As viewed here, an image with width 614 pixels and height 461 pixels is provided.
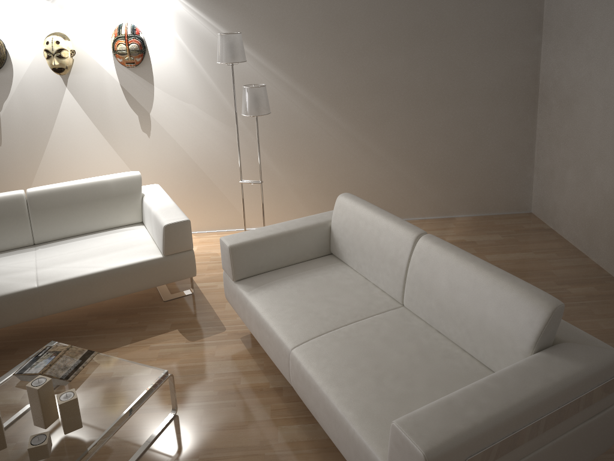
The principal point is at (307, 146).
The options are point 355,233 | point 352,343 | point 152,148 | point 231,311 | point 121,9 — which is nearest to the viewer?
point 352,343

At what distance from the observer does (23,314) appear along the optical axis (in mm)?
2879

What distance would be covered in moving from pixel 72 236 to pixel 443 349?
2.53 meters

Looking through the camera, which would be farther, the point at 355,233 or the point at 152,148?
the point at 152,148

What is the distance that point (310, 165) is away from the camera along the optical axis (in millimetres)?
4392

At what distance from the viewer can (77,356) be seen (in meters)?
2.41

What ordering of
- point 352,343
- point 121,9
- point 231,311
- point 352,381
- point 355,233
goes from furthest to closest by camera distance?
point 121,9
point 231,311
point 355,233
point 352,343
point 352,381

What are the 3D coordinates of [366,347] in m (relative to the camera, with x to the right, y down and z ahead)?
(0.25, 0.84, 2.20)

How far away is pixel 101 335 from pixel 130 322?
18 cm

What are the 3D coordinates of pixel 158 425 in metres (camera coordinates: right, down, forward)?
(-0.67, 1.26, 2.37)

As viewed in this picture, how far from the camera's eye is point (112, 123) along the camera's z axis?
4224mm

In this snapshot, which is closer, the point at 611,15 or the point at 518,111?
the point at 611,15

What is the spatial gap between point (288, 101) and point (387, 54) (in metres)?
0.88

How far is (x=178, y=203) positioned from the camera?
4.41 meters

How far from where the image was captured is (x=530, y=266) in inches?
144

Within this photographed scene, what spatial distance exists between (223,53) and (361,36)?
1.19m

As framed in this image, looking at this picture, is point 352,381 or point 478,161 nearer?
point 352,381

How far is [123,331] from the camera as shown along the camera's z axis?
3.11m

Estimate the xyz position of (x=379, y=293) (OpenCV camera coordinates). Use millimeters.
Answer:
(361, 735, 2621)

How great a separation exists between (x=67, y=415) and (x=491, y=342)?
5.39 ft

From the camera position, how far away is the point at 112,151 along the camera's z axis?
14.0ft

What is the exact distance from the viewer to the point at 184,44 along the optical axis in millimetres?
4105

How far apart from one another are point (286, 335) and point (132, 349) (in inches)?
43.4
